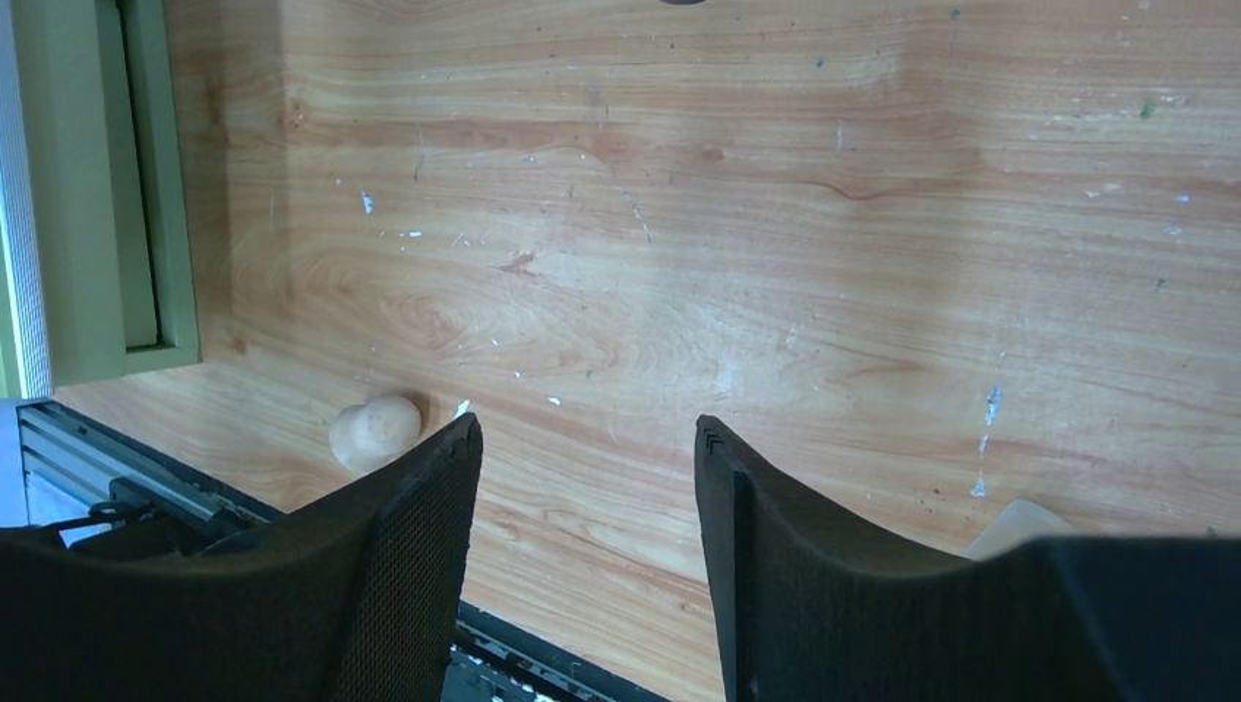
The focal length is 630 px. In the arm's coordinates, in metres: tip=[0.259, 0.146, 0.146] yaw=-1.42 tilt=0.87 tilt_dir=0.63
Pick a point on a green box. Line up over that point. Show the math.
Green box: at (88, 190)
Where the gripper would land: (755, 360)
Gap right in the image ≈ -0.348 m
Gap up in the image ≈ 0.083 m
Image right, in the arm's axes = (cos(yaw), sin(yaw)) = (cos(-1.42), sin(-1.42)) = (0.150, -0.989)
Image up, in the arm's axes = (-sin(yaw), cos(yaw)) = (0.989, 0.150)
Move = gap right * image right + gap up * image up = -0.348 * (0.150, -0.989) + 0.083 * (0.989, 0.150) = (0.030, 0.357) m
Goal = tip + move = (0.259, 0.146) + (0.030, 0.357) = (0.289, 0.503) m
Length of the move = sqrt(0.030^2 + 0.357^2) = 0.358 m
Lined up before moving (within 0.02 m)? 0.358 >= 0.02, so no
